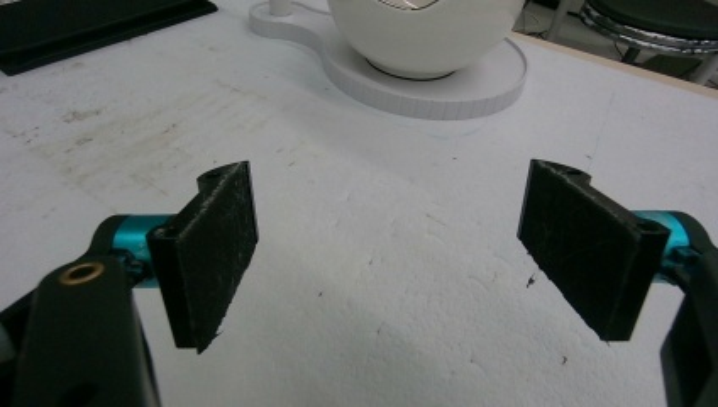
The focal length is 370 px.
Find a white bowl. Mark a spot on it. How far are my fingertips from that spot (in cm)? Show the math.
Where the fingertips would meet: pixel (387, 231), depth ~ 11.2 cm
White bowl: pixel (420, 38), depth ~ 22.1 cm
Ahead = object depth - fingertip depth = 22.1 - 11.2 = 10.9 cm
Right of the fingertips ~ 2.9 cm
Down from the fingertips ~ -10.8 cm
Total distance = sqrt(ahead**2 + right**2 + down**2) = sqrt(10.9**2 + 2.9**2 + (-10.8)**2) = 15.6 cm
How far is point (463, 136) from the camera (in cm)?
24.2
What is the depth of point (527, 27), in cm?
203.5
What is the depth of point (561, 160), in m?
0.229
